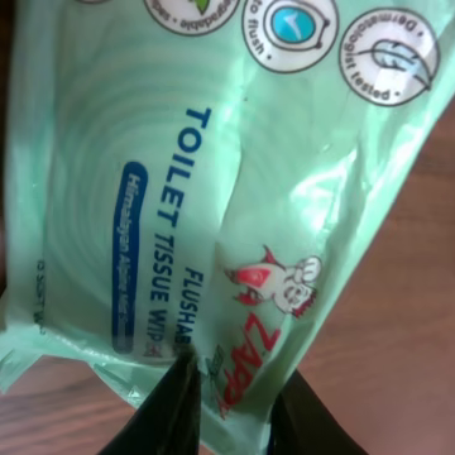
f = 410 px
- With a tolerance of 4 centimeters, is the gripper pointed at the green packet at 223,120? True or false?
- false
